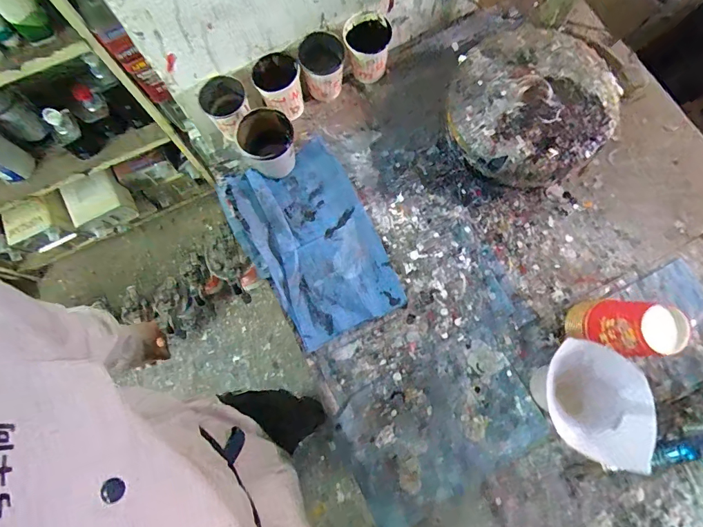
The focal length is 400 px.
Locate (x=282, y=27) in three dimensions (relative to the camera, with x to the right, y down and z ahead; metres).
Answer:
(-0.085, -0.293, 0.501)

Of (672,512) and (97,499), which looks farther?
(672,512)

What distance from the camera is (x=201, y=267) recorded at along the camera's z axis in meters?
1.220

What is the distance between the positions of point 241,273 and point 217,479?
0.864 metres

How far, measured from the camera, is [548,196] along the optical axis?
578 millimetres

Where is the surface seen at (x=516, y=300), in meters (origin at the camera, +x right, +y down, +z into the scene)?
(0.224, 0.050, 0.552)

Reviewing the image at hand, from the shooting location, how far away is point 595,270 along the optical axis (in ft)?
1.819

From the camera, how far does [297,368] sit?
130.0cm

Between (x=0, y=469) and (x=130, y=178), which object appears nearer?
(x=0, y=469)

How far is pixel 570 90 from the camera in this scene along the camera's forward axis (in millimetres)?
528

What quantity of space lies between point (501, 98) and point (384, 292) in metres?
0.301

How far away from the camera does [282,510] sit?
1.440 feet

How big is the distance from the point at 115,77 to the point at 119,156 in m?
0.203

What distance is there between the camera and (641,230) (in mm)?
569

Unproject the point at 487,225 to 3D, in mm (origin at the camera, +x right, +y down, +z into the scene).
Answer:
(193, -53, 573)

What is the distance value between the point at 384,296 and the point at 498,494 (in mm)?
278

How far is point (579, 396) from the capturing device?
1.562 ft

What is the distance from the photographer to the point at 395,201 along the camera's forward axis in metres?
0.593

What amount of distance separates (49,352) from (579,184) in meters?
0.635

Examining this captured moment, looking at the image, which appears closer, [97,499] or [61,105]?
[97,499]

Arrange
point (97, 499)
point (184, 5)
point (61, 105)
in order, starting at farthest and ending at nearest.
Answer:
point (61, 105) → point (184, 5) → point (97, 499)

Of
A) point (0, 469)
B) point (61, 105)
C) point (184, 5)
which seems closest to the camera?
point (0, 469)

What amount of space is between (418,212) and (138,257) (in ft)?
3.582
